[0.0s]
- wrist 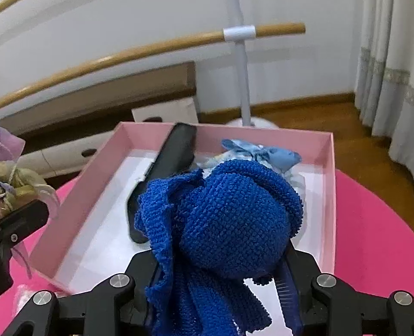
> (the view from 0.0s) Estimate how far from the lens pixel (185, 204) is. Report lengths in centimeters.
8.9
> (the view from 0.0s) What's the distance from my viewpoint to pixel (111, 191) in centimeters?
33.7
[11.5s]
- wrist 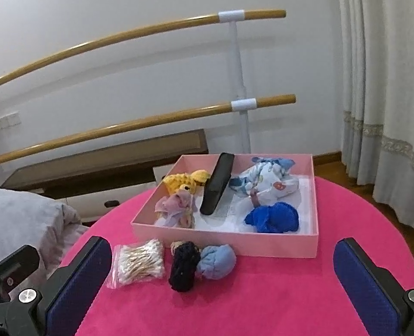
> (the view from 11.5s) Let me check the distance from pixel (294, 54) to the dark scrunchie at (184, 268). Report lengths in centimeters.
154.6
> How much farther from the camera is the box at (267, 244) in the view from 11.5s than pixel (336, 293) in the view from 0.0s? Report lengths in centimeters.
27.9
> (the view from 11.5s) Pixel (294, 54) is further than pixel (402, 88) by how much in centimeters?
52.1
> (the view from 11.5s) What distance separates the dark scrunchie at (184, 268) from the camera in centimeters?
32.3
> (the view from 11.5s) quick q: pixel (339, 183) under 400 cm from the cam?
Yes
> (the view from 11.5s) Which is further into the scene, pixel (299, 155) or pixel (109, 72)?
pixel (109, 72)
